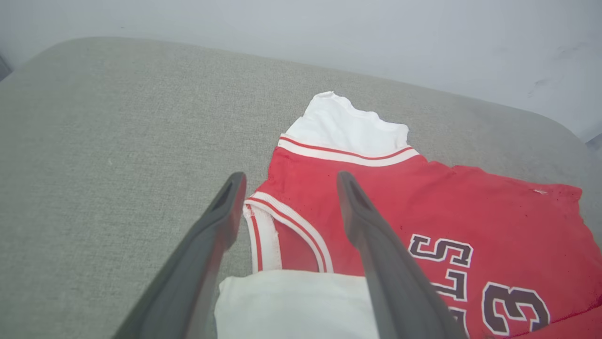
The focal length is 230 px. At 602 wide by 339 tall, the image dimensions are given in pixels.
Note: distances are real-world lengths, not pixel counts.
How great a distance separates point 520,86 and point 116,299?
0.96 meters

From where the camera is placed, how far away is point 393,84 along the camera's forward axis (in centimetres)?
42.8

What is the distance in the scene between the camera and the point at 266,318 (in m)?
0.16

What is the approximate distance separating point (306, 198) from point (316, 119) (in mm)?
111

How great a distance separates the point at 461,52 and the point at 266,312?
2.290 feet

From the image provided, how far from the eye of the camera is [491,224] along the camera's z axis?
254 millimetres

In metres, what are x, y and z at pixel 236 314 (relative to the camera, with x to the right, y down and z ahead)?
(-0.045, 0.109, 0.162)

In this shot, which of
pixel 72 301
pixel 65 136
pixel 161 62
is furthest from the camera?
pixel 161 62

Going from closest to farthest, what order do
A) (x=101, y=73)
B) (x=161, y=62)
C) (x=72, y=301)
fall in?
1. (x=72, y=301)
2. (x=101, y=73)
3. (x=161, y=62)

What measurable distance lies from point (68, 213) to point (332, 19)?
542 millimetres

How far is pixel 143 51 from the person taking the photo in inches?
13.60

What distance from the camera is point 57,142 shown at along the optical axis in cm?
21.5

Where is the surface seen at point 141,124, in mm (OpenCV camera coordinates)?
(-170, -40, 245)

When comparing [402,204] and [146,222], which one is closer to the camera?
[146,222]

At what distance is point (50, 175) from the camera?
0.19 meters

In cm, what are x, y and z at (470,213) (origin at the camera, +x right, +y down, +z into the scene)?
(19.6, 6.0, 25.7)

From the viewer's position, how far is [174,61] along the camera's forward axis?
0.34 m

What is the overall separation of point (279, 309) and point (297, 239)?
0.06m

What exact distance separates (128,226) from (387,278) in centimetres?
20.2

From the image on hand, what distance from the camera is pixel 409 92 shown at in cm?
41.5

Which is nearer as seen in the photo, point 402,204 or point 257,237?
point 257,237

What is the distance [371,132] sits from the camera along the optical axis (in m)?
0.30
